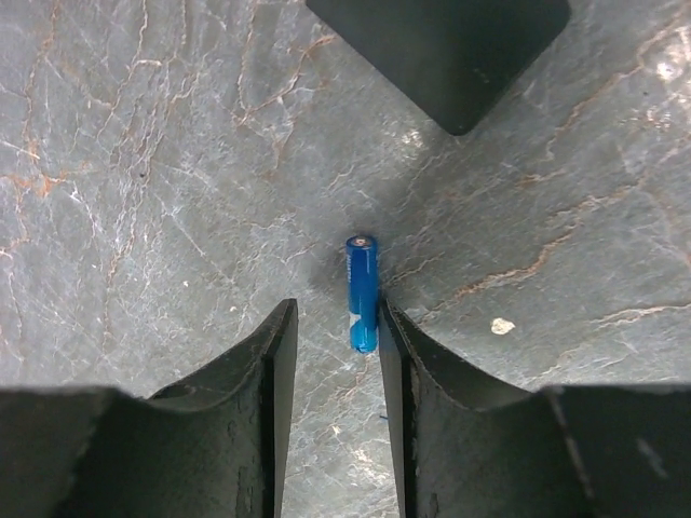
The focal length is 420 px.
The range from the camera to the point at (374, 190) is 13.4cm.
The range from the camera to the point at (123, 99) is 16.0cm.
The range from the camera to the point at (320, 494) is 22.6cm.
The range from the camera to the point at (122, 28) is 14.5cm.
The range from the camera to the point at (362, 348) is 15.3cm.
The range from the camera to the point at (437, 95) is 10.9cm.
The distance between the camera and the point at (469, 112) comes out to 10.8cm.
The segment joining the point at (123, 99) and the point at (362, 348) has a length of 13.0cm.
